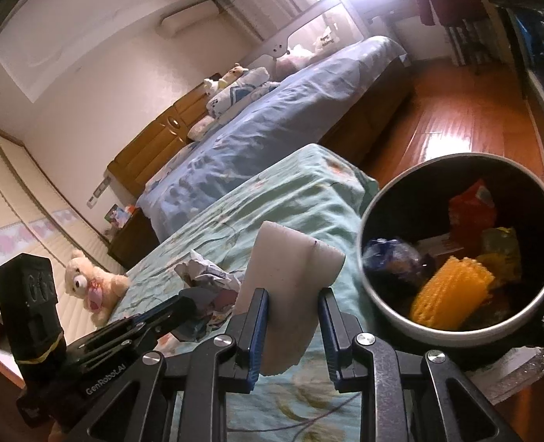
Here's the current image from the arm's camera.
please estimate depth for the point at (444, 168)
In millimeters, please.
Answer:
215 mm
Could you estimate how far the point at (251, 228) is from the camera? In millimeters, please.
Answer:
333 mm
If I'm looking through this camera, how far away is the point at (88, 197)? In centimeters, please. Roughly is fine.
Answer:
203 cm
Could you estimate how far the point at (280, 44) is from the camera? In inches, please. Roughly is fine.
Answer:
71 in
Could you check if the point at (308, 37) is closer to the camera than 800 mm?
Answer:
no
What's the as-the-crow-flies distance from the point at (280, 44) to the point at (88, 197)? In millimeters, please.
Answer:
2457 mm
